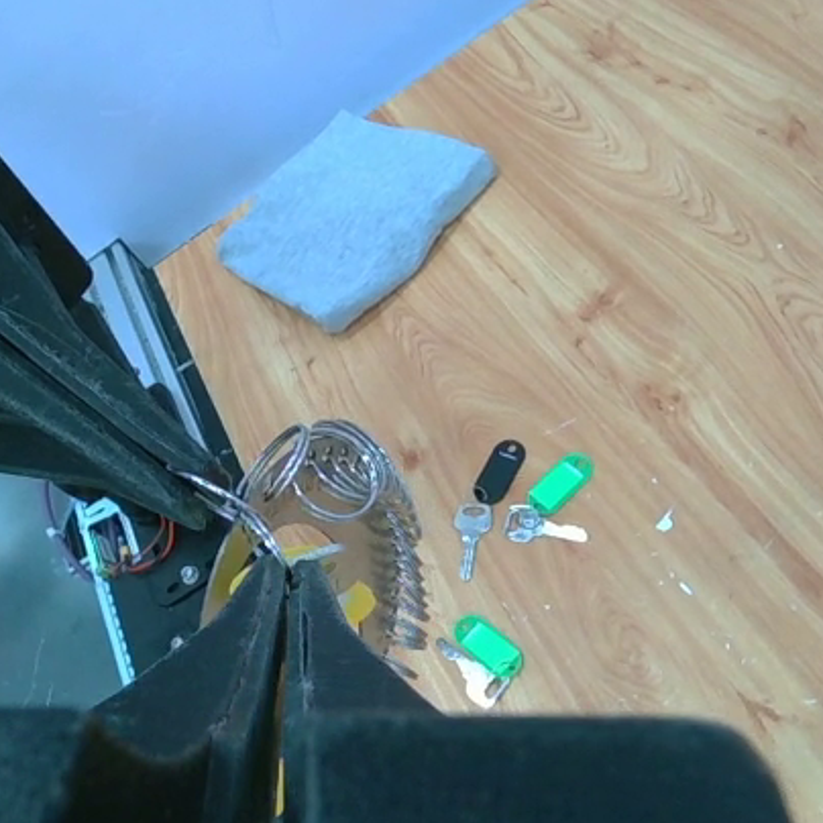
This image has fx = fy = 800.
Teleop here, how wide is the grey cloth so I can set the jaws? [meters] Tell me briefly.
0.192 m
